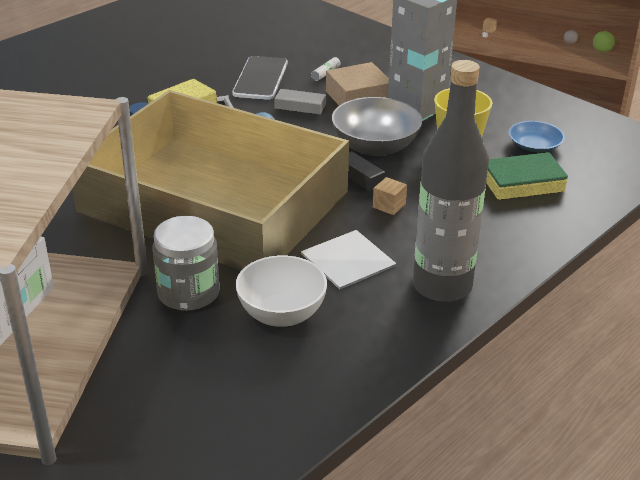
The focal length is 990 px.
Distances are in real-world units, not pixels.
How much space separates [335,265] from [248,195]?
0.203m

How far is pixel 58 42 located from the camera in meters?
1.818

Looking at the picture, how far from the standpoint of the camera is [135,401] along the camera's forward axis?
1.086m

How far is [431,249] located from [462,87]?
209 mm

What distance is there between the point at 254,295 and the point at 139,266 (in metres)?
0.157

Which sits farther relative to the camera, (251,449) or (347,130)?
(347,130)

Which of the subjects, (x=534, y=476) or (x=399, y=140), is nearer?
(x=399, y=140)

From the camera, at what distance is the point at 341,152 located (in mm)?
1365

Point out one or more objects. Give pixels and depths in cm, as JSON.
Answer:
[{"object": "block", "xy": [364, 172], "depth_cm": 142.2}]

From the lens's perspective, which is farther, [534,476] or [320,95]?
[534,476]

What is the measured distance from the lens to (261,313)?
3.762 ft

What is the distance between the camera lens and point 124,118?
113.1 cm

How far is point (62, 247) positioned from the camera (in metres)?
1.312

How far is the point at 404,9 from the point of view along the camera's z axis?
4.960 feet

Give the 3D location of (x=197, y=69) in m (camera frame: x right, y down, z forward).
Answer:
(-0.214, -0.298, 1.736)

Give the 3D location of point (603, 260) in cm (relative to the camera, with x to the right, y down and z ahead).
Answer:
(72.1, 5.2, 252.8)

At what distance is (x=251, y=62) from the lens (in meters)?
1.741

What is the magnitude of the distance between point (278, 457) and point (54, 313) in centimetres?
34.3
